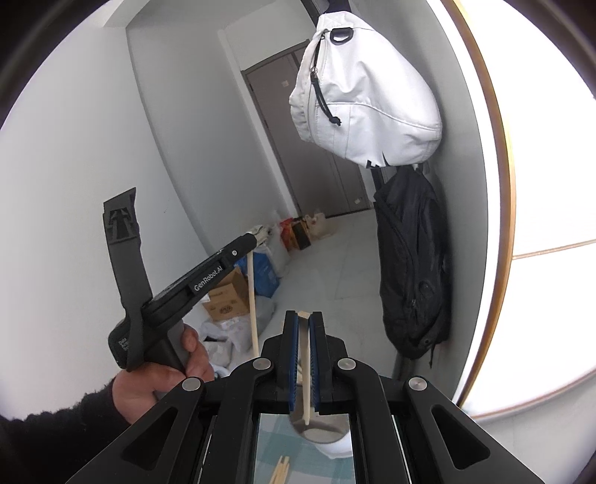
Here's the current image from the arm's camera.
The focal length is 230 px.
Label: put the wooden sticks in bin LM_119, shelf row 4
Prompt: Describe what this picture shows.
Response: A hand holds a black gripper tool in a hallway with bags hanging on the right, while black gripper jaws in front hold a thin wooden stick above a cup.

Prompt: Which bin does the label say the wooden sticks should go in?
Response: Bin LM_119.

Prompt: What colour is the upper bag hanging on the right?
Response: The upper bag is white.

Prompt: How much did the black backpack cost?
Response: Can't tell from the photo.

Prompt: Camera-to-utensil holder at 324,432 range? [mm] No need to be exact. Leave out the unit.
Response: 250

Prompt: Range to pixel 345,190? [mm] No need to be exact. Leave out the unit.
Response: 2400

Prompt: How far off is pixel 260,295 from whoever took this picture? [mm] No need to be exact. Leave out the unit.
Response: 1477

